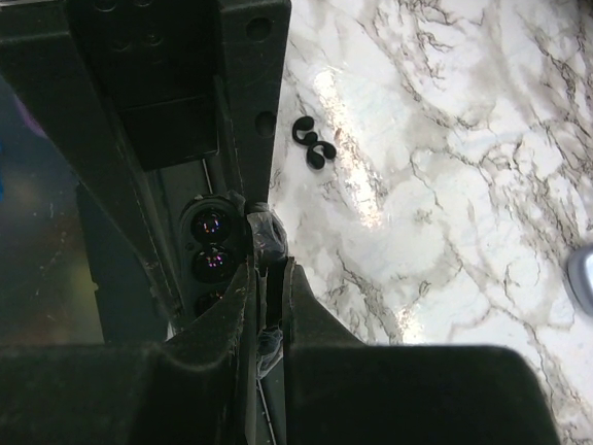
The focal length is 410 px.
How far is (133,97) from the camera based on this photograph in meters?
0.143

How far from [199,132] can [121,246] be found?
0.233 m

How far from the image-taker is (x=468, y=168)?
359 mm

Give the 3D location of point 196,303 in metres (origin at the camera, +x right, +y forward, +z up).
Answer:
(-0.038, 0.152, -0.030)

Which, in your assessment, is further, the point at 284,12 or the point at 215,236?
the point at 215,236

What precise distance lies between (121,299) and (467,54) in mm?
389

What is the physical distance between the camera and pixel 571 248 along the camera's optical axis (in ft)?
1.127

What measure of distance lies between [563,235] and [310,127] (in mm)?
238

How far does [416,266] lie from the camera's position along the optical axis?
13.77 inches

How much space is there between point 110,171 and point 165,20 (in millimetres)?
51

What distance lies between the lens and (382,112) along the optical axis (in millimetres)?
371

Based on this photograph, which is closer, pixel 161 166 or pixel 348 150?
pixel 161 166

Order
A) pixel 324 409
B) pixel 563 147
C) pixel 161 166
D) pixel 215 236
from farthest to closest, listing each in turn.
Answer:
pixel 563 147 → pixel 161 166 → pixel 215 236 → pixel 324 409

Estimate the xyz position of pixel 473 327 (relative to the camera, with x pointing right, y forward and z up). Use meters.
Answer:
(0.148, 0.340, -0.088)

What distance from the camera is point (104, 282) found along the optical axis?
0.364 m

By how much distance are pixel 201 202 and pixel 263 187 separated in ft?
0.080

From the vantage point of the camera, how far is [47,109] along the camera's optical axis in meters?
0.112

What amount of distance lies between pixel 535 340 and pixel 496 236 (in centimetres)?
9.1

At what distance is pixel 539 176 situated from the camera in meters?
0.354

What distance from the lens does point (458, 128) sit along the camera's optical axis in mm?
364

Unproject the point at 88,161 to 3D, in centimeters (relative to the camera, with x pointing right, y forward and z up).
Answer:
(-6.6, 12.7, 1.9)

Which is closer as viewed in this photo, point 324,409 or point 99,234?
point 324,409

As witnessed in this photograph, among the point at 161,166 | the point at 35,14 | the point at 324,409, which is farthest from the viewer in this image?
the point at 161,166
